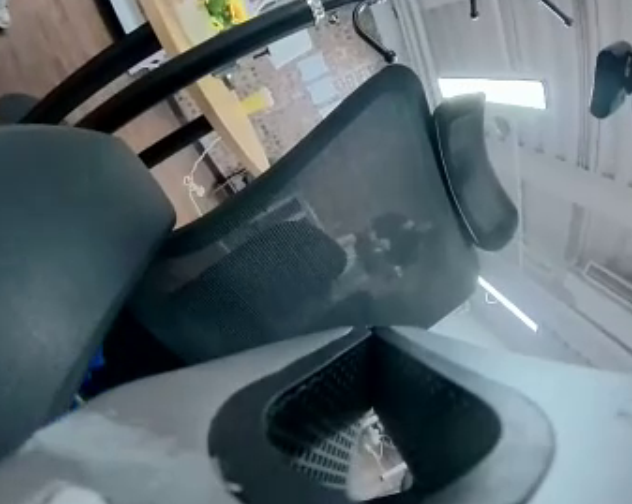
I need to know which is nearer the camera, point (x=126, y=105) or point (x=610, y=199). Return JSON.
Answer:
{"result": "point (x=126, y=105)"}
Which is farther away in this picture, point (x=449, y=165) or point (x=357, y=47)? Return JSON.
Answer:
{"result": "point (x=357, y=47)"}
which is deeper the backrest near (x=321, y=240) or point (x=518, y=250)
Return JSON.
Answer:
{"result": "point (x=518, y=250)"}
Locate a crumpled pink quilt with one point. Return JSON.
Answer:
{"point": null}
